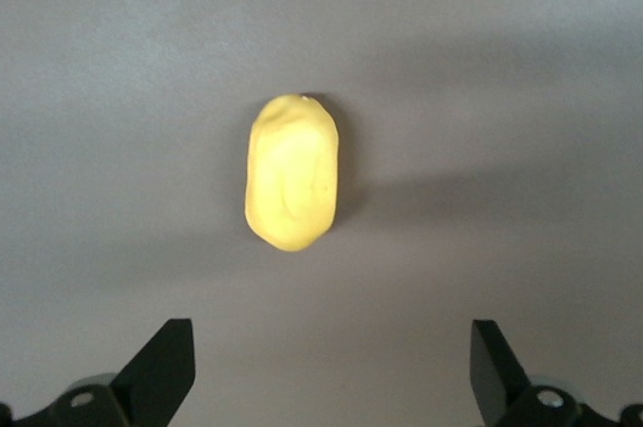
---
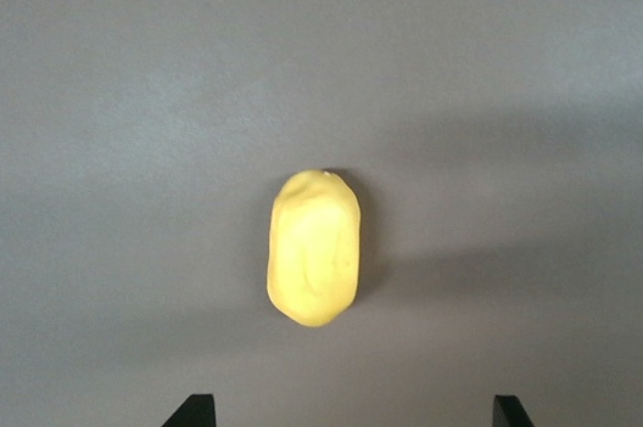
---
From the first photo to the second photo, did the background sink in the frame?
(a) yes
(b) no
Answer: a
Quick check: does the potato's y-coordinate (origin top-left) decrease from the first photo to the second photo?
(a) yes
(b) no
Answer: b
